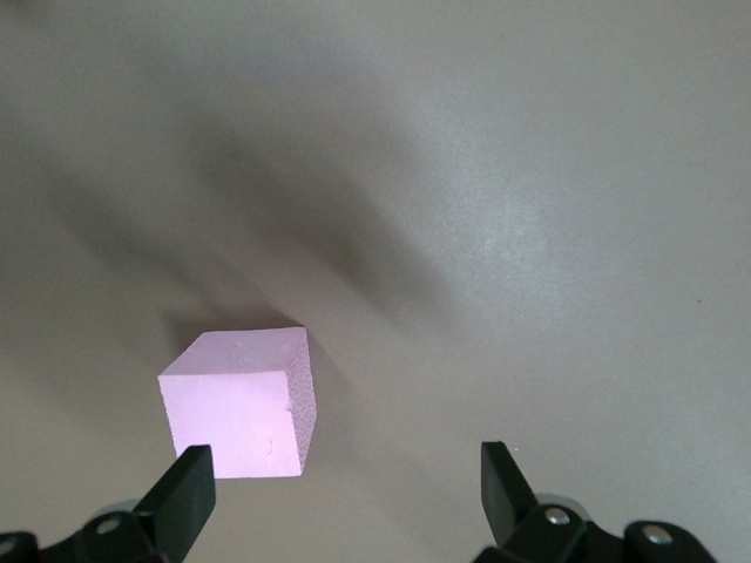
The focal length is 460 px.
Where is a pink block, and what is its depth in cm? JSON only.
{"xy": [238, 395], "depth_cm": 22.0}
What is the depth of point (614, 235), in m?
0.25
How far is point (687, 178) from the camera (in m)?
0.24
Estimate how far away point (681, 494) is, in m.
0.29
